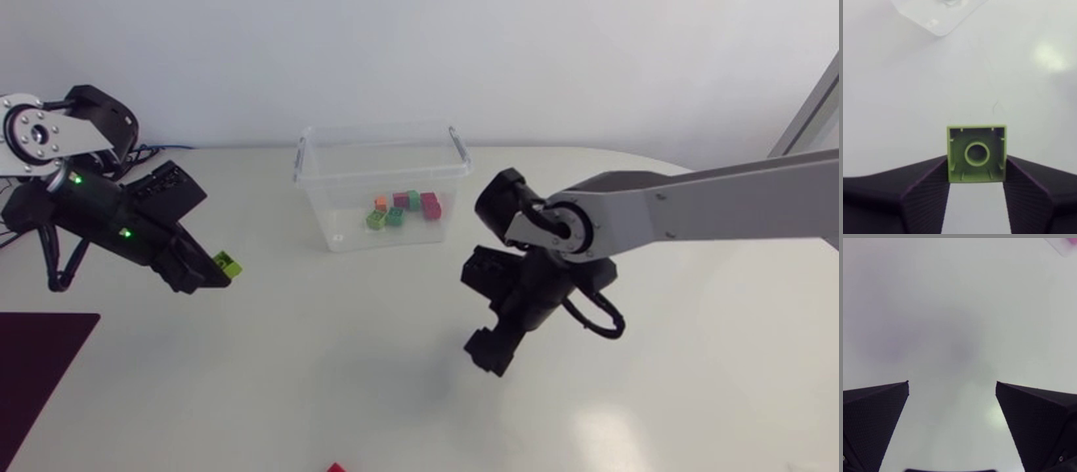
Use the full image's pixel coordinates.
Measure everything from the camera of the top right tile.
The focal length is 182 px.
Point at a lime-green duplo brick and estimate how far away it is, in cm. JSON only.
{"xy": [977, 153], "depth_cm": 10.2}
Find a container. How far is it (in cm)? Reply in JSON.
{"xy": [924, 12], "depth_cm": 30.2}
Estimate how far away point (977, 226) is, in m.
0.218
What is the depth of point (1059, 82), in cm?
26.9
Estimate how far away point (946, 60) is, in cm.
27.6
